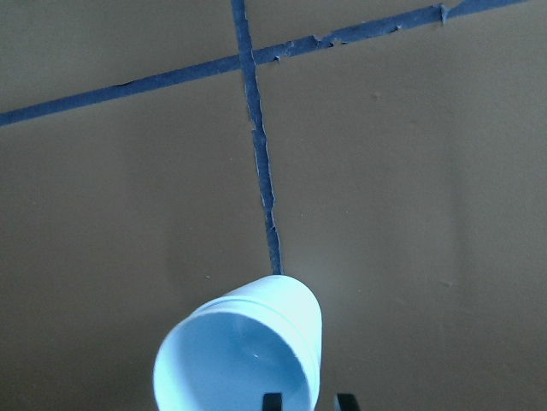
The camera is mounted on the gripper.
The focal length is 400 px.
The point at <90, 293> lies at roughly 31.5 cm from the camera.
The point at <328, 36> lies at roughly 25.5 cm from the camera.
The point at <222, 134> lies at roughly 27.8 cm from the camera.
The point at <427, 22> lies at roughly 24.0 cm from the camera.
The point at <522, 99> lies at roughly 23.2 cm from the camera.
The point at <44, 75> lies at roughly 30.8 cm from the camera.
